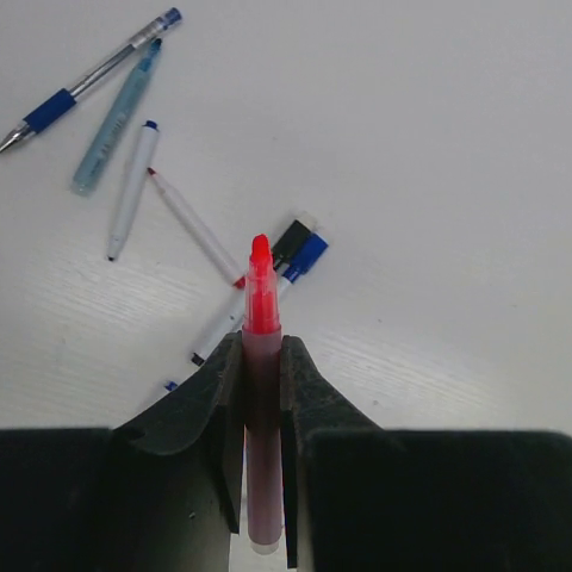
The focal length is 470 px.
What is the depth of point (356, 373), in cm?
29.4
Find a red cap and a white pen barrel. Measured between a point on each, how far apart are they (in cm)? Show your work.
Red cap: pixel (262, 318), depth ≈ 12.5 cm
White pen barrel: pixel (180, 207), depth ≈ 27.7 cm
Offset across the image ≈ 8.0 cm
Depth offset = 27.7 − 12.5 = 15.2 cm
Straight-line distance = √(offset across the image² + depth offset²) = √(8.0² + 15.2²) = 17.2 cm
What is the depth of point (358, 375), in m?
0.294
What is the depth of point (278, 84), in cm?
29.8
